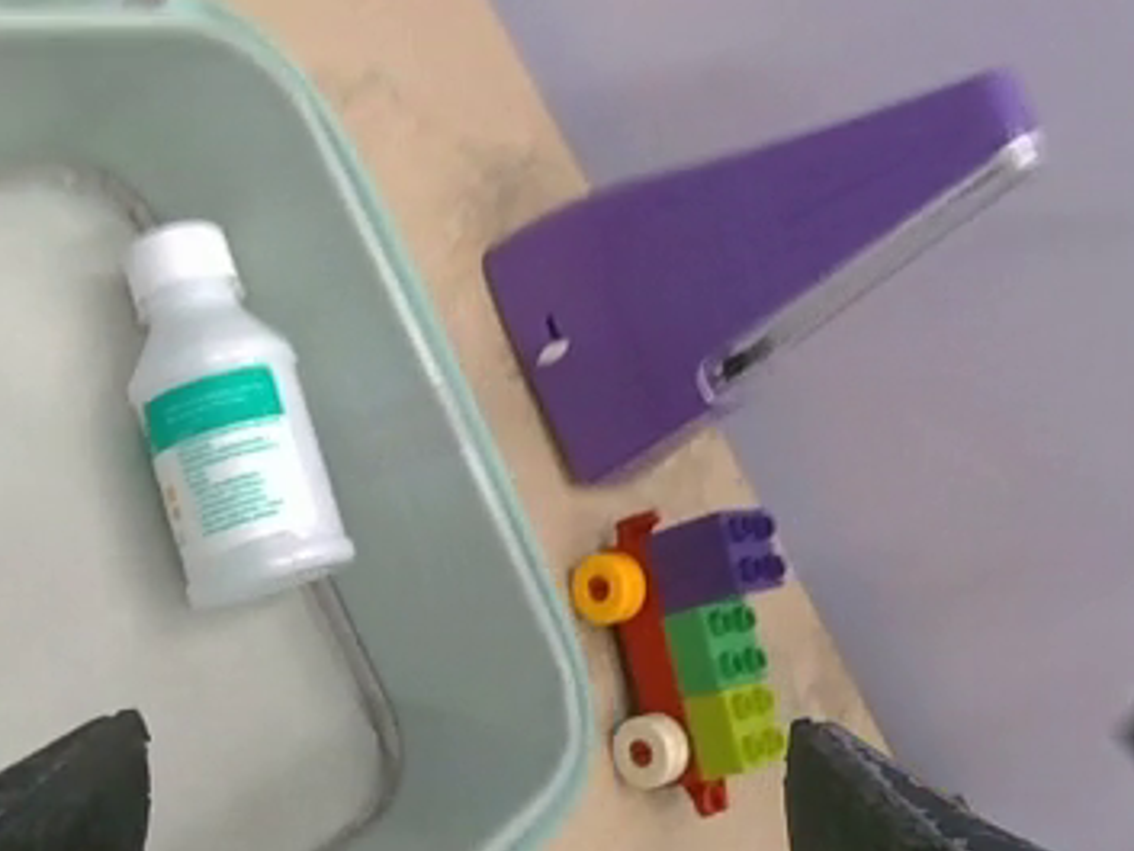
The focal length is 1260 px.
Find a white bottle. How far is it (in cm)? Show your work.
Pixel: (213, 393)
Edges: (166, 225), (275, 587)
Size in the image = √((275 - 166)² + (587 - 225)²) = 378 px
Real size ≈ 10.2 cm
Depth = focal length × real size / size in the image = 1260 × 10.2 / 378 = 34.0 cm
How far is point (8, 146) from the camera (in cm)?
32.6
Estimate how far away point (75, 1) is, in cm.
27.9
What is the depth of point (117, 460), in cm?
34.0
